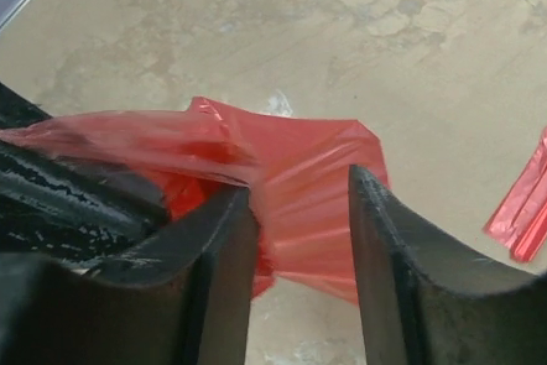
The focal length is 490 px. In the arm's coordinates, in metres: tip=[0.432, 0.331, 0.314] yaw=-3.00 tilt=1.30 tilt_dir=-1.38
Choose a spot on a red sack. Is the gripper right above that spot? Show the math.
Red sack: at (208, 154)
Going straight down, the gripper lands at: (368, 278)
Error right in the image ≈ -0.020 m
Error up in the image ≈ -0.001 m
Image right, in the arm's axes = (cos(yaw), sin(yaw)) = (cos(-3.00), sin(-3.00)) = (-0.990, -0.141)
Image up, in the arm's axes = (-sin(yaw), cos(yaw)) = (0.141, -0.990)
Move = error right × image right + error up × image up = -0.020 × (-0.990, -0.141) + (-0.001) × (0.141, -0.990) = (0.020, 0.004) m
New position = tip + move = (0.432, 0.331) + (0.020, 0.004) = (0.452, 0.335) m
Length of the move = √(0.020² + 0.004²) = 0.02040 m
Lined up (within 0.02 m)? 0.02040 ≥ 0.02, so no
